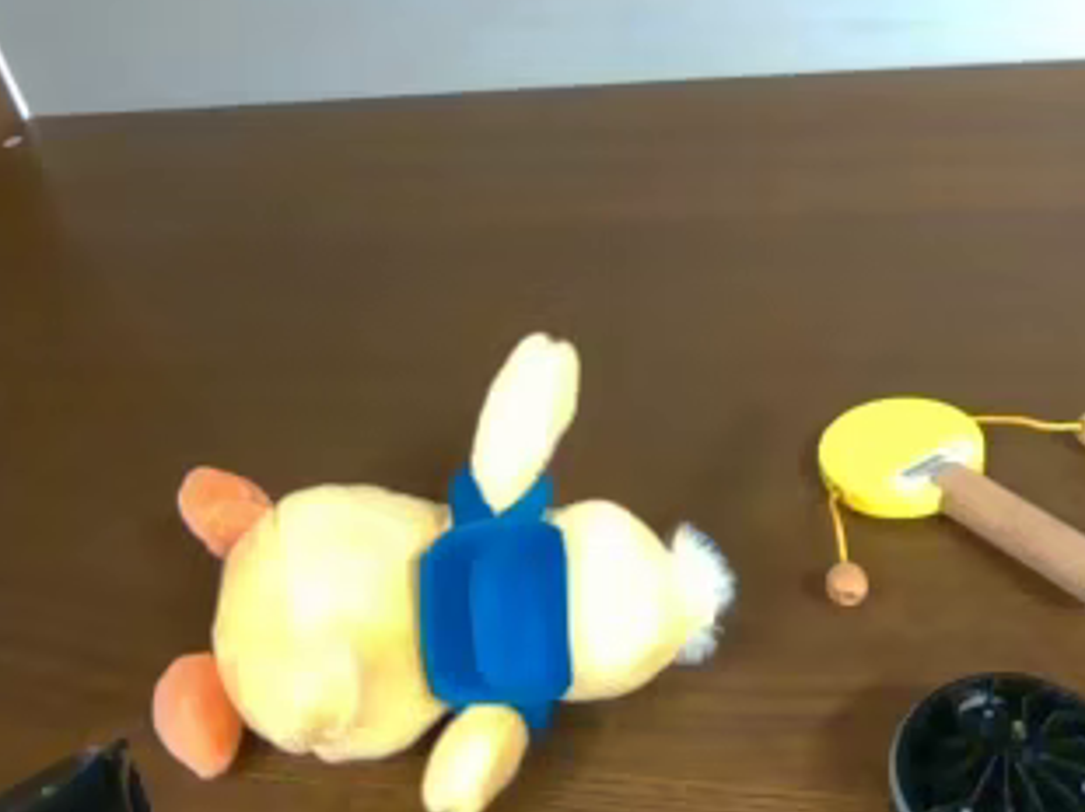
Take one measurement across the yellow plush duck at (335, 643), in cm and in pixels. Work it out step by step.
Physical size: about 11.8 cm
Edge pixels: (176, 754), (550, 494)
Size in the image = sqrt((550 - 176)^2 + (754 - 494)^2) = 455 px
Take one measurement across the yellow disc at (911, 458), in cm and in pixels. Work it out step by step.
Physical size: about 4.8 cm
Edge pixels: (820, 458), (981, 458)
Size in the image = 981 - 820 = 161 px
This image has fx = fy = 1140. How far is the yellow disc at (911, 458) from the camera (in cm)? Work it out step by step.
Depth = focal length * physical size / size in the image = 1140 * 4.8 / 161 = 34.0 cm
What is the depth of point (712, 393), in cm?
39.7
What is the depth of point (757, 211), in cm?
49.7
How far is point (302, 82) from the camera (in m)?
0.67
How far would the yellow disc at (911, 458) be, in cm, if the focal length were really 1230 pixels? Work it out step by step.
Depth = focal length * physical size / size in the image = 1230 * 4.8 / 161 = 36.7 cm
